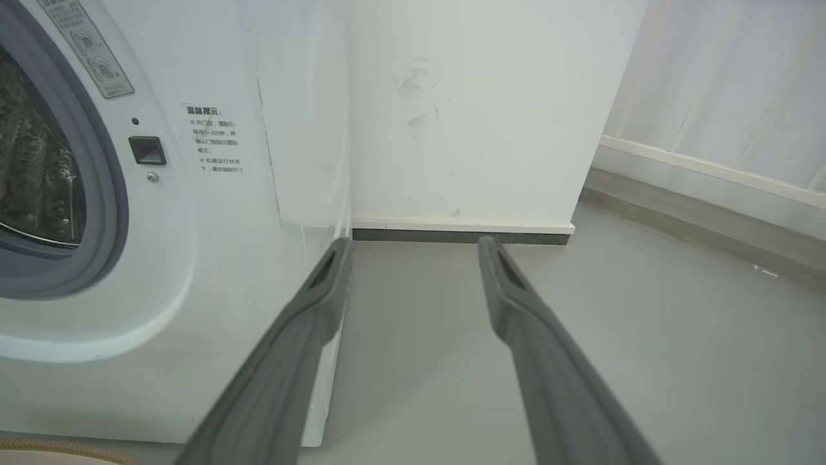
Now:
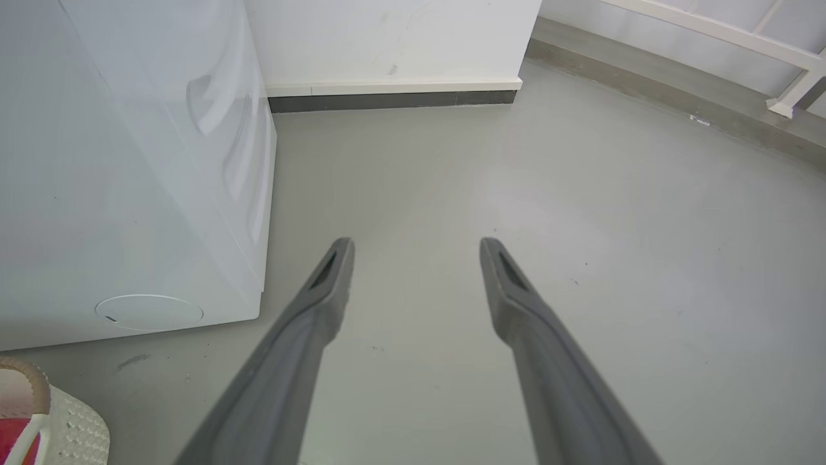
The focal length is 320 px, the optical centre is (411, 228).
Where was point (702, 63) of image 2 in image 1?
[758, 214]
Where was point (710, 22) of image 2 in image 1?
[760, 178]
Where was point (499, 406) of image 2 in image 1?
out of view
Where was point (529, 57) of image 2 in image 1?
[581, 202]
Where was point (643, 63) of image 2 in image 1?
[695, 212]
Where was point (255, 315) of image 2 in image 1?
[319, 443]
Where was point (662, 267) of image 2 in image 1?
[740, 437]
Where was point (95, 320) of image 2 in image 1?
[186, 420]
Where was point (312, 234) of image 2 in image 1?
[373, 358]
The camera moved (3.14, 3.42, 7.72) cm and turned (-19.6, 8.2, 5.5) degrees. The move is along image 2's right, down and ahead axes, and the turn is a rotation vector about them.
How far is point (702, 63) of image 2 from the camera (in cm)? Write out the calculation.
Same point in image 1: (758, 214)
Lens distortion: too large to triangulate
Depth by eye ~ 116.5 cm
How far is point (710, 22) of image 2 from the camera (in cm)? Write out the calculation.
Same point in image 1: (760, 178)
Lens distortion: too large to triangulate
Depth by eye ~ 103.2 cm
